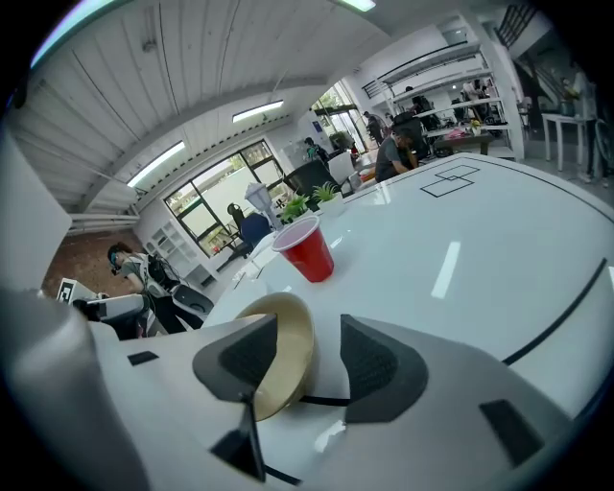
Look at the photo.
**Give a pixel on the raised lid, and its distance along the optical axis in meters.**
no raised lid visible

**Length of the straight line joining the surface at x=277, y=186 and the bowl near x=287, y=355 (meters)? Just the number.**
4.97

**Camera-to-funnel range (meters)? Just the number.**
funnel not found

